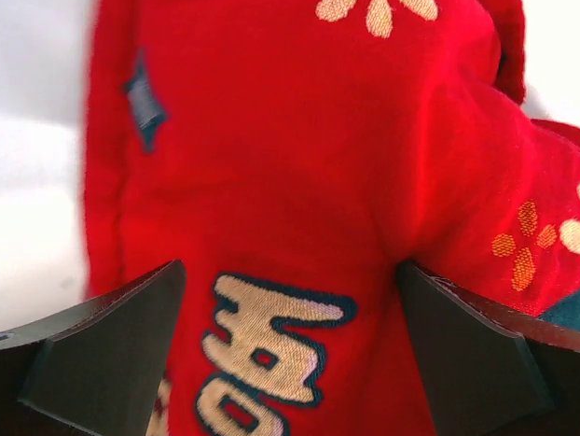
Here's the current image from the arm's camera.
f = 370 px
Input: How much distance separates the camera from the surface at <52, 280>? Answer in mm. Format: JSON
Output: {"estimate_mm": 202}
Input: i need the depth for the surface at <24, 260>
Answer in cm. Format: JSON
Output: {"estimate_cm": 18.9}
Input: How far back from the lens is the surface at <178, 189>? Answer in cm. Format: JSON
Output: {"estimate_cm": 14.6}
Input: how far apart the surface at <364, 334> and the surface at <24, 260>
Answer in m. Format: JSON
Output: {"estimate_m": 0.175}
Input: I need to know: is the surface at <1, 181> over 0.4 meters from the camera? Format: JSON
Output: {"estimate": false}
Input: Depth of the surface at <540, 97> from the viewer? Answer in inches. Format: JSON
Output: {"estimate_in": 8.9}
